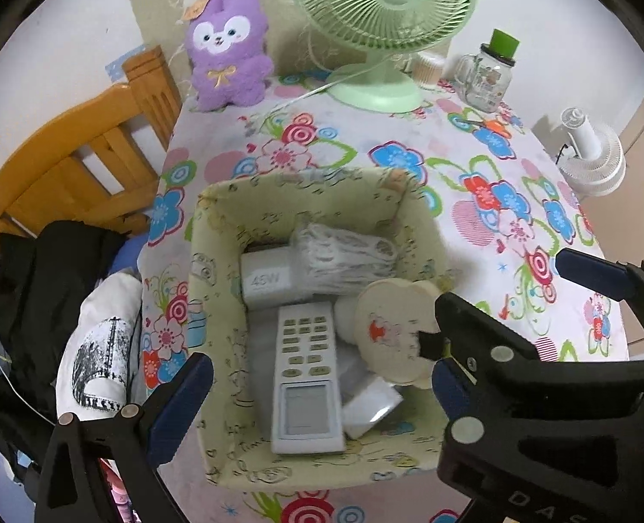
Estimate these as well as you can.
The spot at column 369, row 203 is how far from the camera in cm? 20.5
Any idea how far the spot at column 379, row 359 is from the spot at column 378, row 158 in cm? 25.2
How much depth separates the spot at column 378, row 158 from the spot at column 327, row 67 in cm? 10.9
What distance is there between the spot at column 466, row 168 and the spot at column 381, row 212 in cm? 21.4
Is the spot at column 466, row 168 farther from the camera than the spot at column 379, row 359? Yes
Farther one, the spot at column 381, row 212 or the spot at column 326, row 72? spot at column 326, row 72
